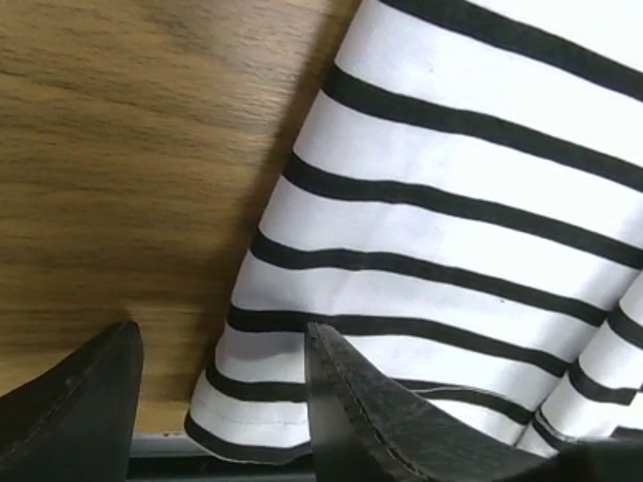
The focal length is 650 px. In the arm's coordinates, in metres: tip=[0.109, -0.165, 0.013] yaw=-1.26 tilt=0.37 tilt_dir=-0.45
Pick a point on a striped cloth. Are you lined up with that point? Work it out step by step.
Striped cloth: pixel (517, 204)
Spot straight below the gripper: (220, 334)
Error right in the image ≈ 0.071 m
Error up in the image ≈ 0.024 m
Image right, in the arm's axes = (cos(yaw), sin(yaw)) = (cos(-1.26), sin(-1.26)) = (0.306, -0.952)
Image up, in the arm's axes = (-sin(yaw), cos(yaw)) = (0.952, 0.306)
Move = error right × image right + error up × image up = 0.071 × (0.306, -0.952) + 0.024 × (0.952, 0.306) = (0.045, -0.060) m
Goal = tip + move = (0.109, -0.165) + (0.045, -0.060) = (0.154, -0.225) m
Distance to move = √(0.045² + (-0.060)²) = 0.075 m
Lined up (within 0.02 m)? 0.075 ≥ 0.02, so no
